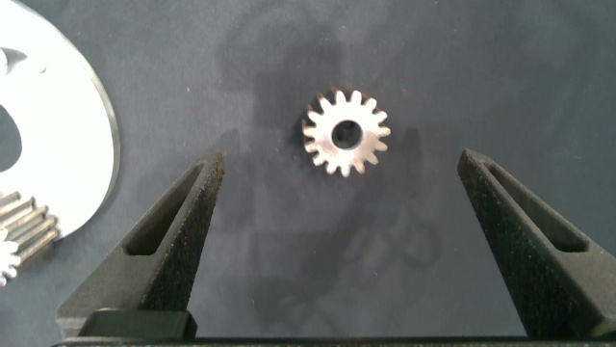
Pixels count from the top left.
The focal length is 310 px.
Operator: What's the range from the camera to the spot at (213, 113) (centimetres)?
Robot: 17.0 cm
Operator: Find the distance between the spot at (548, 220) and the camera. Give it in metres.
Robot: 0.088 m
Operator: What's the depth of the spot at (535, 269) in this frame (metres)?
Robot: 0.080 m
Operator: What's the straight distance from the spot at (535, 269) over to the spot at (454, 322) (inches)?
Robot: 7.2 in
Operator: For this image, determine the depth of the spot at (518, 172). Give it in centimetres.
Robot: 19.2 cm
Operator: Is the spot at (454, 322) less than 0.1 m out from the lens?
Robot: no
